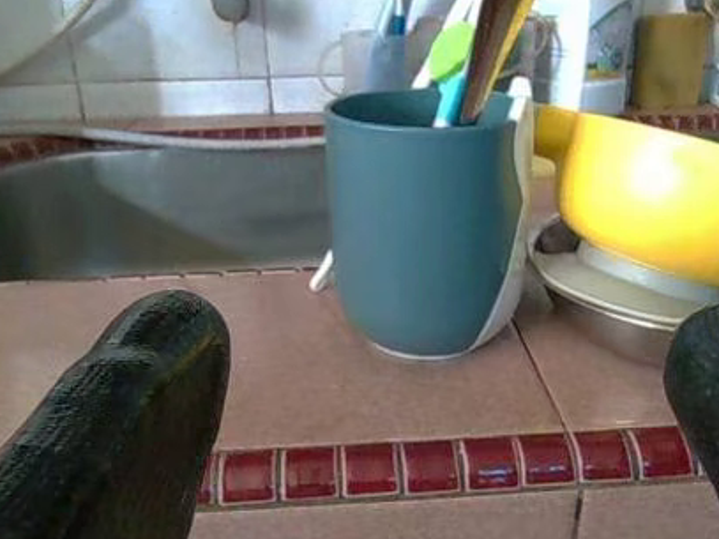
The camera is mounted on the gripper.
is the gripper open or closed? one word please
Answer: open
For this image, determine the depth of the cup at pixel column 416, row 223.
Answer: 10.1 in
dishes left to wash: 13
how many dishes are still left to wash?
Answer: there are 13 dishes left to wash.
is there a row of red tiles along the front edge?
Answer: yes, a row of red tiles runs along the front edge.
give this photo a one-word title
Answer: countertop
